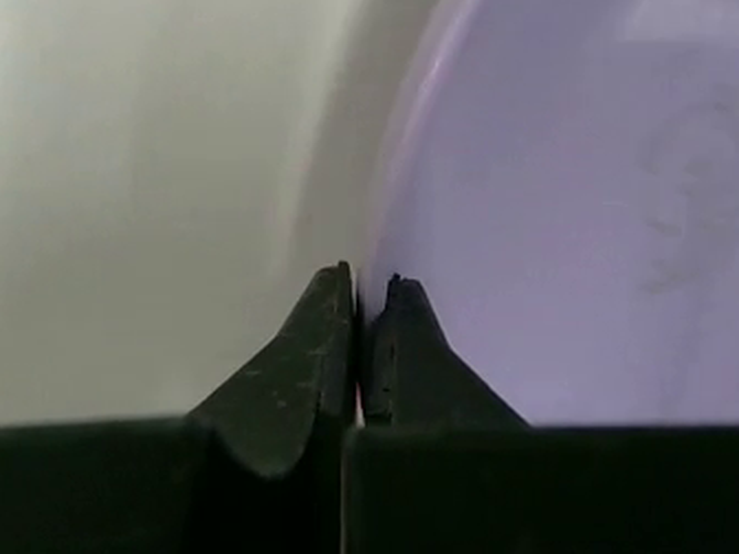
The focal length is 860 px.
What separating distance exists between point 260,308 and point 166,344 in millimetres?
21

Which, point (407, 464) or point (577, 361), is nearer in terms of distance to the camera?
point (407, 464)

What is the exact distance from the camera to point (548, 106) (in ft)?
0.568

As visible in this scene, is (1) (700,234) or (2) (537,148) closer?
(2) (537,148)

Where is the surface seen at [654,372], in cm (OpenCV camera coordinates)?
(6.9, 2.3, 20.8)

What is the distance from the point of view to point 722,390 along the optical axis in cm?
21.7

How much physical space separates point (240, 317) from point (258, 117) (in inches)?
1.76

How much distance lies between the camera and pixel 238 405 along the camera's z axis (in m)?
0.091

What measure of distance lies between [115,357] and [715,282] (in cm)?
14.1

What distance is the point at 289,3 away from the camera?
0.169m

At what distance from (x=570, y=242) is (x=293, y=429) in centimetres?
11.6

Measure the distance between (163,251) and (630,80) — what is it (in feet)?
0.347

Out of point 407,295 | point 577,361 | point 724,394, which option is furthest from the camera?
point 724,394

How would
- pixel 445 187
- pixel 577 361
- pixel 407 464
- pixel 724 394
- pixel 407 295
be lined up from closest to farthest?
pixel 407 464 → pixel 407 295 → pixel 445 187 → pixel 577 361 → pixel 724 394

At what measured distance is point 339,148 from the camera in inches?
7.21

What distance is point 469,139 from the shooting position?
0.165 m

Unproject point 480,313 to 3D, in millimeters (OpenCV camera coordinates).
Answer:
(23, 7, 177)

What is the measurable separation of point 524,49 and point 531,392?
74mm

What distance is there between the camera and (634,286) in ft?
0.650

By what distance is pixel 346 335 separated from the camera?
0.371 ft

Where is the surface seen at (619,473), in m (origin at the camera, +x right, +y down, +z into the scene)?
(0.010, 0.008, 0.035)

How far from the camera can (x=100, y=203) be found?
0.175m

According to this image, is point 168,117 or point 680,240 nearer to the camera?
point 168,117
